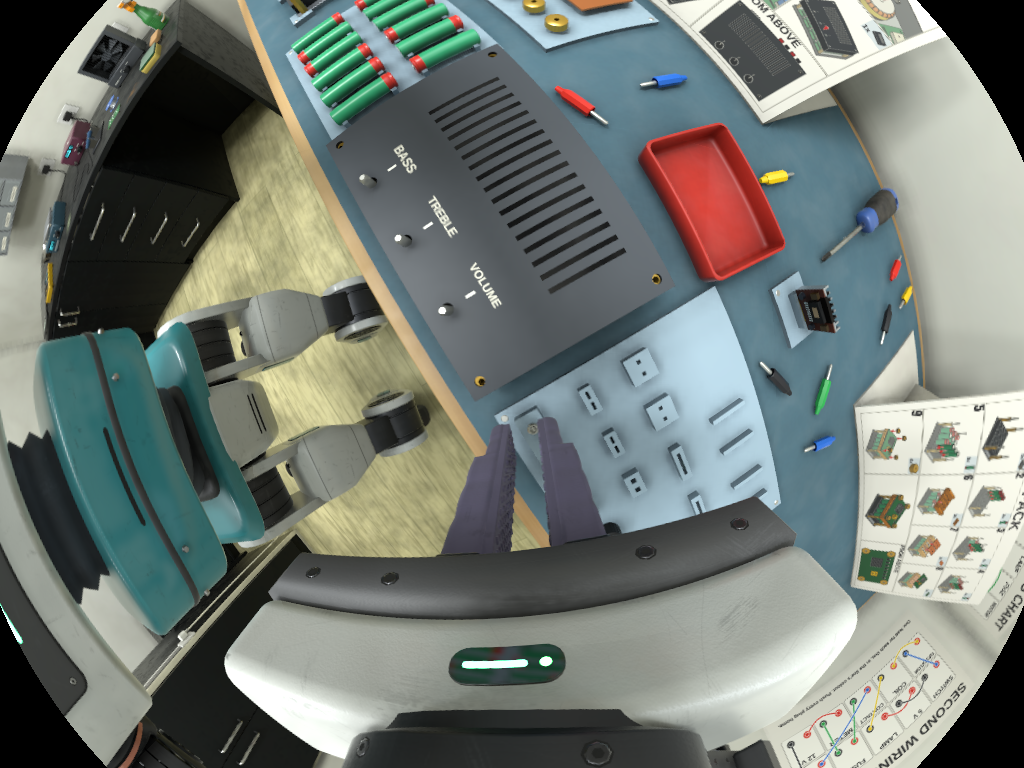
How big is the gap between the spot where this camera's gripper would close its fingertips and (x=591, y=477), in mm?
97

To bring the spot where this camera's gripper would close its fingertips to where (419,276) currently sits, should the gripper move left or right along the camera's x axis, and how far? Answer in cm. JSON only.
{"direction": "left", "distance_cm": 6.3}

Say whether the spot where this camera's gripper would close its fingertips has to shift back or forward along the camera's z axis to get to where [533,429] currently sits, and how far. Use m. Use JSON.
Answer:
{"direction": "forward", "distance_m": 0.046}

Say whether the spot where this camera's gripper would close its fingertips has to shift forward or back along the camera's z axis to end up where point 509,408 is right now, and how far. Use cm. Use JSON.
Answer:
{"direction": "forward", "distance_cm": 5.5}

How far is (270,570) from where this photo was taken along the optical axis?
39.23 inches

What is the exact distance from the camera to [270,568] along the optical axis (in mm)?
1003

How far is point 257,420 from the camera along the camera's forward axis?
40.3 centimetres

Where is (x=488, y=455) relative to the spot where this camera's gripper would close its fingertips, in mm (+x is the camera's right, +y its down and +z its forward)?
(-20, 0, -47)

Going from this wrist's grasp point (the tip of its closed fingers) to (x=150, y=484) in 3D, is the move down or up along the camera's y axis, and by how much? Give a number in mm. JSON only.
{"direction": "down", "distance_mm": 48}

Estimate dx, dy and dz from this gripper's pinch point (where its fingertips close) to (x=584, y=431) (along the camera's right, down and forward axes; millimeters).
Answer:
(49, 4, 56)

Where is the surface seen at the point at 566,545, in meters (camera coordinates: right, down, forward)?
(0.013, 0.037, 0.071)

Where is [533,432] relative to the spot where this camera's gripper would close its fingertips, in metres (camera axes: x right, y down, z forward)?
(0.007, 0.002, 0.044)

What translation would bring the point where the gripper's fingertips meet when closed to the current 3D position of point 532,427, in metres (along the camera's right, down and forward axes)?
(0.006, -0.001, 0.046)

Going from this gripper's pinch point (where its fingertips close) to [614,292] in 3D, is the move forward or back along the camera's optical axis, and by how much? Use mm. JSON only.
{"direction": "back", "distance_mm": 23}

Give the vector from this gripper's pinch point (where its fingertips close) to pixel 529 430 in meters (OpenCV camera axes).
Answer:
(0.004, 0.001, 0.044)

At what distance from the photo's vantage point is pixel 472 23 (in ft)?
0.61

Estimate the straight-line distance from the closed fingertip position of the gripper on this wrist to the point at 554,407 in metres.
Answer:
0.06
